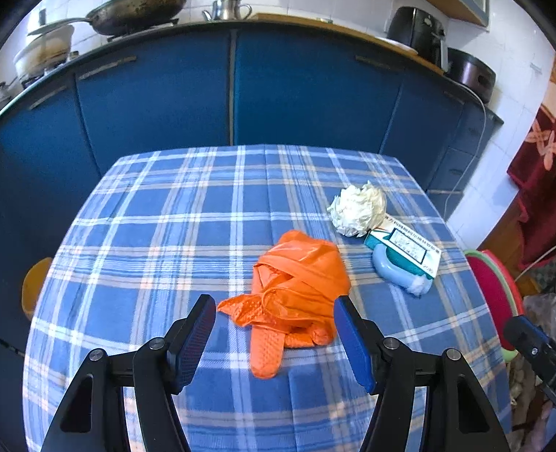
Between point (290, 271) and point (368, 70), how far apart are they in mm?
573

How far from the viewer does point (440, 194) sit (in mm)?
900

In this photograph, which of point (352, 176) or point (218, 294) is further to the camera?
point (352, 176)

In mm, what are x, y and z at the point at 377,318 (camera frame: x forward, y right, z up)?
(175, 89, -81)

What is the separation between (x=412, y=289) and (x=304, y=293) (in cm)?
12.0

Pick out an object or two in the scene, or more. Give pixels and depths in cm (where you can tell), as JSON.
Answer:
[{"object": "blue plaid tablecloth", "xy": [154, 228], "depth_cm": 22.4}, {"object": "white crumpled paper ball", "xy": [358, 209], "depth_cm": 20.9}, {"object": "orange stool", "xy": [35, 286]}, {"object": "kettle", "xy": [227, 8]}, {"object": "wok", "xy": [135, 8]}, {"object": "crumpled orange plastic bag", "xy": [300, 282], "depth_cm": 15.2}]

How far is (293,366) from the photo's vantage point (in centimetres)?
14.3

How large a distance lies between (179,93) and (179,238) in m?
0.38

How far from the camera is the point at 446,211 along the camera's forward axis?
3.387ft

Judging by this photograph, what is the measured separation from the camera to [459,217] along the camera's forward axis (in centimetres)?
101.9

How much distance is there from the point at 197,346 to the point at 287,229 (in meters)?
0.17

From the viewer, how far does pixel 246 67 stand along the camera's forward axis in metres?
0.40

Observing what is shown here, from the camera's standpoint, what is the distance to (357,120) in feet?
1.82

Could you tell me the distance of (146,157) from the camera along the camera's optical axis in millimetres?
334

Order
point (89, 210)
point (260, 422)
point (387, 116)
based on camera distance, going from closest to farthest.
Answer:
point (260, 422), point (89, 210), point (387, 116)

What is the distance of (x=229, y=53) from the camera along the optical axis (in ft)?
1.21

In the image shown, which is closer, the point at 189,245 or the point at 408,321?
the point at 408,321

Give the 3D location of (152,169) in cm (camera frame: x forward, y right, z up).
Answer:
(30.6, -19.6, 9.1)
